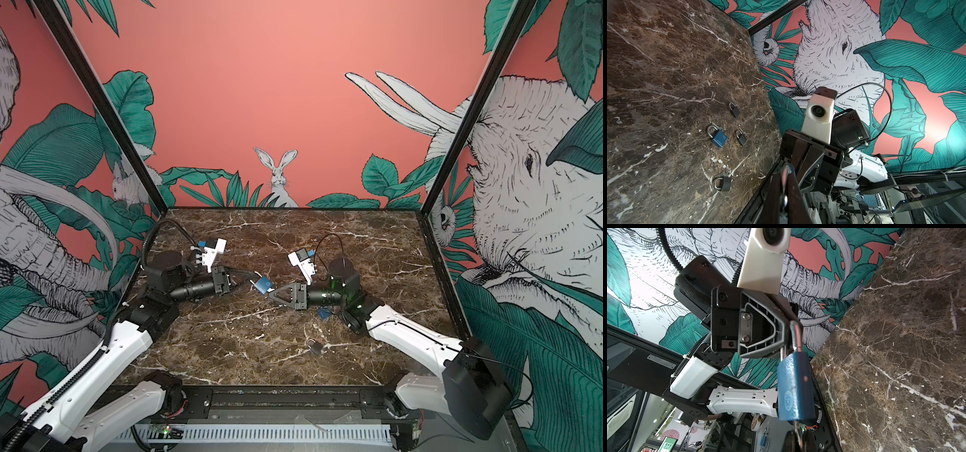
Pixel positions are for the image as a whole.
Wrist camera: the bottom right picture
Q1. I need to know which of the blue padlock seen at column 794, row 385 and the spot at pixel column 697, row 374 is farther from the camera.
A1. spot at pixel column 697, row 374

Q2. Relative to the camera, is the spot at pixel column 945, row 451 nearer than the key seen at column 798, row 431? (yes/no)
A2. no

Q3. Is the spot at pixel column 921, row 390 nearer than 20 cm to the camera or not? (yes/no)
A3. no

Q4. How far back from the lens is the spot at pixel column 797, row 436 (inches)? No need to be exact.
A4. 3

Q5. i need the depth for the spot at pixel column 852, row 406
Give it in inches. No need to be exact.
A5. 14

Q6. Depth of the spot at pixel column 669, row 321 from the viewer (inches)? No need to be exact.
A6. 25

